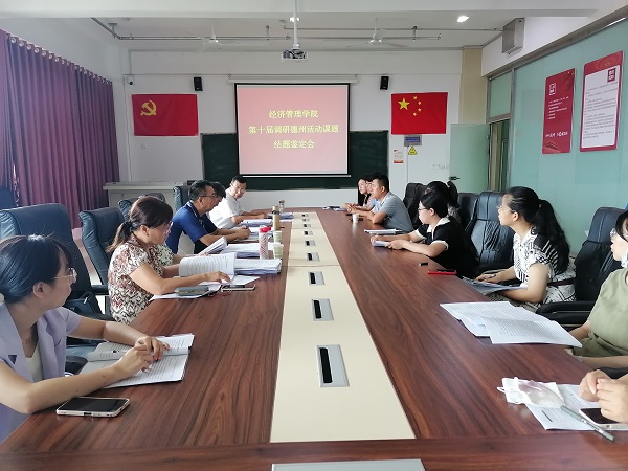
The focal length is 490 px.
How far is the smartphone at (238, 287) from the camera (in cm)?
252.1
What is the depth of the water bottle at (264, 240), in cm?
314.2
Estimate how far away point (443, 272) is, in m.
2.854
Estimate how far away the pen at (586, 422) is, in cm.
122.9
